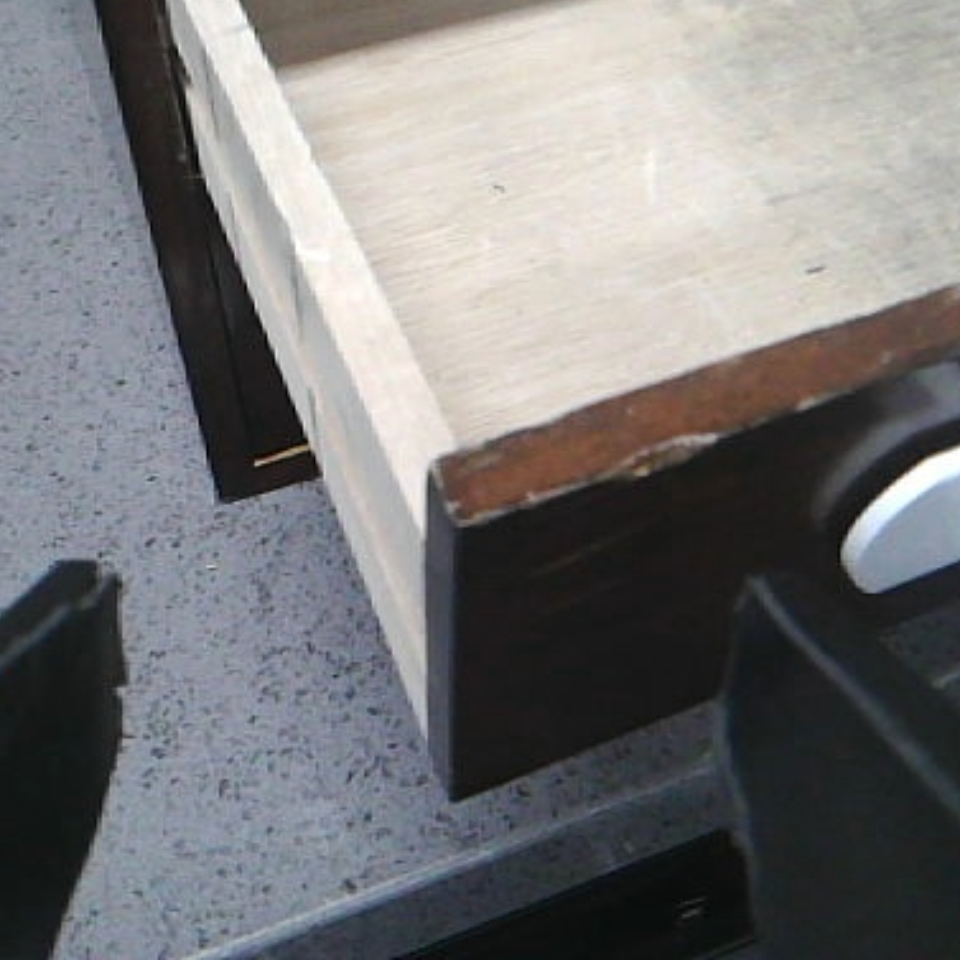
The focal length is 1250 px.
**On which side, left or right, of the fingers is the drawer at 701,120?**
Right

**how far do I still have to push forward to be even with the drawer
Answer in inches.**
Approximately 7.3 in

**How much up or down, in tool terms, separates the jaws' aim from the drawer, in inches?**
Up: 0.3 in

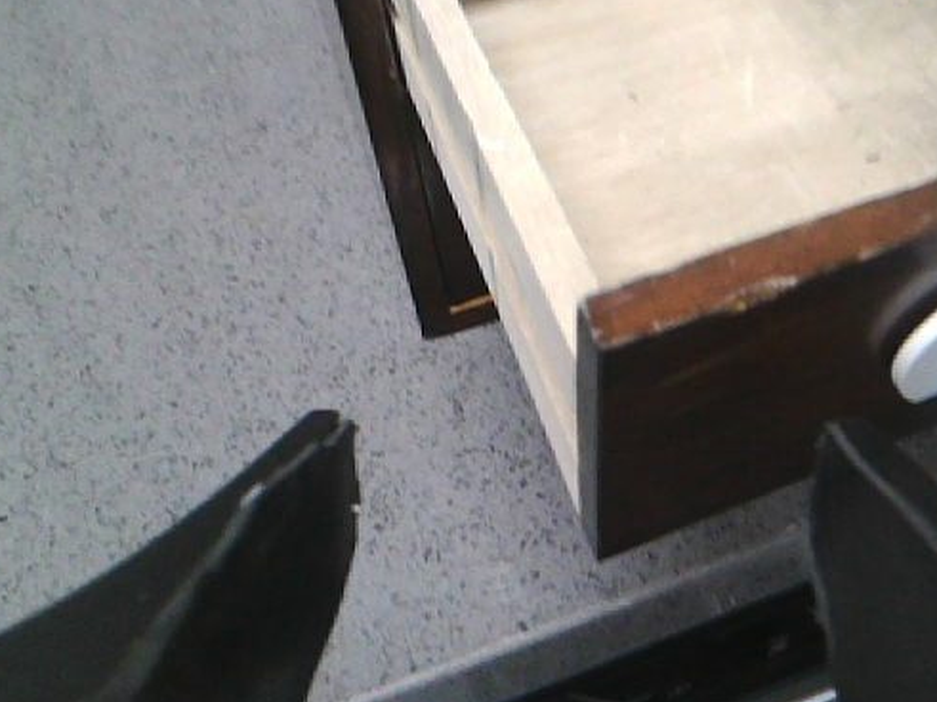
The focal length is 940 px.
**On which side, left or right, of the fingers is the drawer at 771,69?**
Right

**how far do I still have to push forward to be even with the drawer
Answer in inches.**
Approximately 7.0 in

**How much up or down, in tool terms, separates the jaws' aim from the drawer, in inches?**
Up: 0.6 in

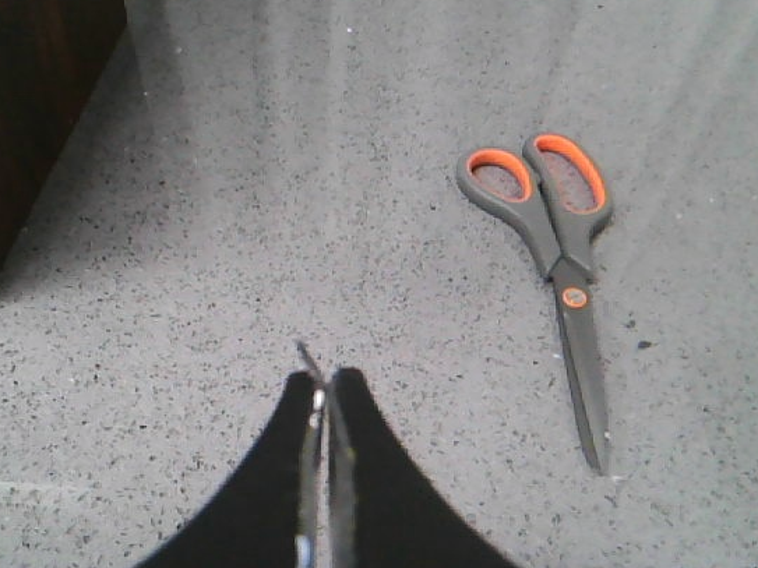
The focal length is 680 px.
**On which side, left or right, of the fingers is the scissors at 556,229?**
Right

**how far do I still have to push forward to be even with the scissors at 556,229
Answer in inches.**
Approximately 8.9 in

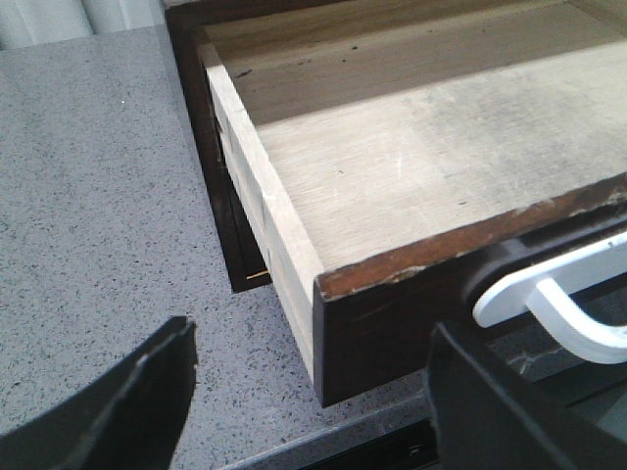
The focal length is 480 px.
**On which side, left or right, of the fingers is the drawer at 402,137?**
Right

**how far do I still have to push forward to be even with the drawer
Answer in inches.**
Approximately 7.7 in

